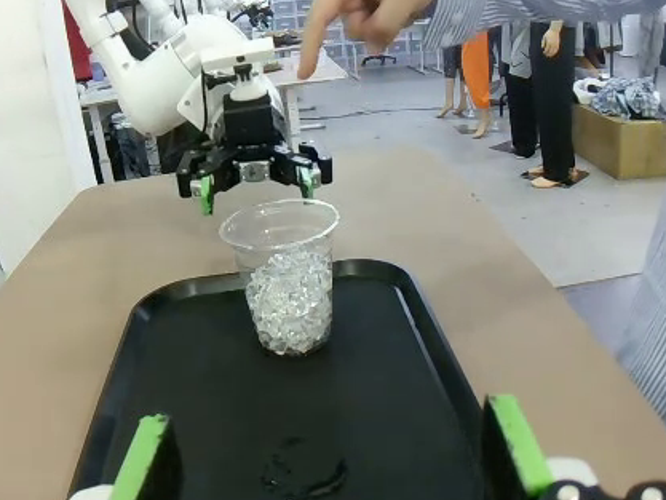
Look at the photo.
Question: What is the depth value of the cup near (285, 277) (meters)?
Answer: ~0.396 metres

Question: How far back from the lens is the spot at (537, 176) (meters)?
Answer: ~3.425 metres

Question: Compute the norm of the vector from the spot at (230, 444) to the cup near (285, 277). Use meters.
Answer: ~0.118 metres

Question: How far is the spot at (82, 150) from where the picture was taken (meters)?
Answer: ~1.968 metres

